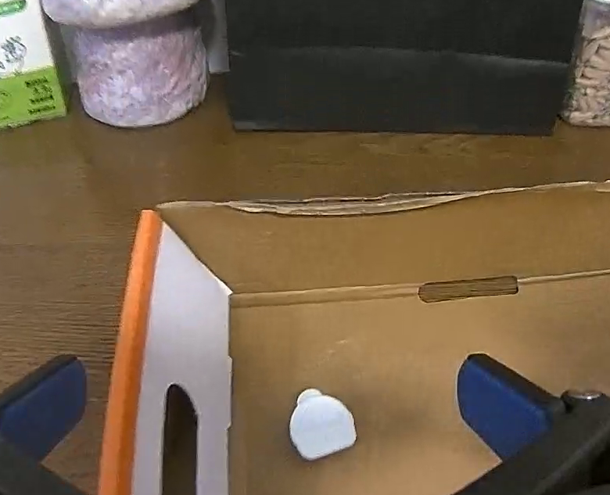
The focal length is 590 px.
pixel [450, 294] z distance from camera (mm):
316
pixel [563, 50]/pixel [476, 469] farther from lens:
pixel [563, 50]
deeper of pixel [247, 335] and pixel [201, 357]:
pixel [247, 335]
